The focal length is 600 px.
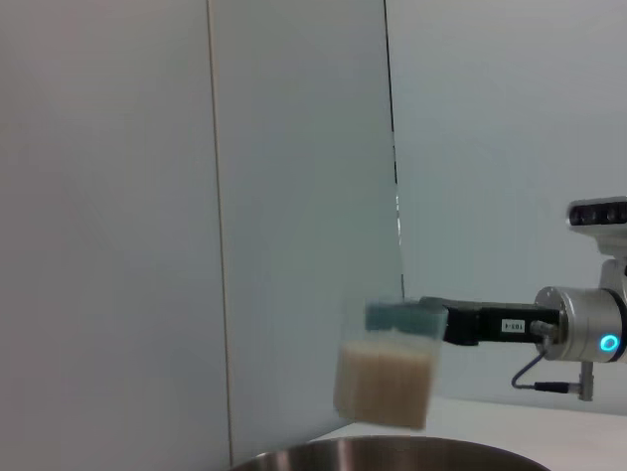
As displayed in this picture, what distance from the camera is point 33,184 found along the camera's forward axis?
1.759 feet

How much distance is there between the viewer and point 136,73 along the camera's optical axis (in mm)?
631

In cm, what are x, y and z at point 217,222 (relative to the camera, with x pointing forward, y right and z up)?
(70.0, -11.2, 1.6)

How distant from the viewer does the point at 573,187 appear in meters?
0.831

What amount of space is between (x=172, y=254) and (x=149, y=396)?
0.482ft

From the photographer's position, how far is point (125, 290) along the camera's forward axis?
599 millimetres

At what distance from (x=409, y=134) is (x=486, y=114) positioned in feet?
0.440

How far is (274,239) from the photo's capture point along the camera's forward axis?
2.539 feet

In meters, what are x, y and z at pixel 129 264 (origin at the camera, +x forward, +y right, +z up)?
(0.604, -0.183, -0.029)

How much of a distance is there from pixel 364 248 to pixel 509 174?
0.780ft

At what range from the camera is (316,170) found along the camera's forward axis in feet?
2.805

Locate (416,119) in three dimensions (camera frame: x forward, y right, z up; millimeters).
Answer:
(996, 169, 190)

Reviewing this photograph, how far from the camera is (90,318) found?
56.8cm

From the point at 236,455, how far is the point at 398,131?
0.584 meters

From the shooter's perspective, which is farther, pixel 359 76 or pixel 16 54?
pixel 359 76

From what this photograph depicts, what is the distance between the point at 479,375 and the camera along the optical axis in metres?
0.915

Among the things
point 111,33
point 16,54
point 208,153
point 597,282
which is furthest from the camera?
point 597,282

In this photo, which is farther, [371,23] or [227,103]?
[371,23]

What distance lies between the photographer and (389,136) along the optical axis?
3.322ft

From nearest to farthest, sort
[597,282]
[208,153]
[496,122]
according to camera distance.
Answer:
1. [208,153]
2. [597,282]
3. [496,122]

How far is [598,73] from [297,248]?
0.462m

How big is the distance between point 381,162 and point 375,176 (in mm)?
31

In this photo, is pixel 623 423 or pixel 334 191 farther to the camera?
pixel 334 191
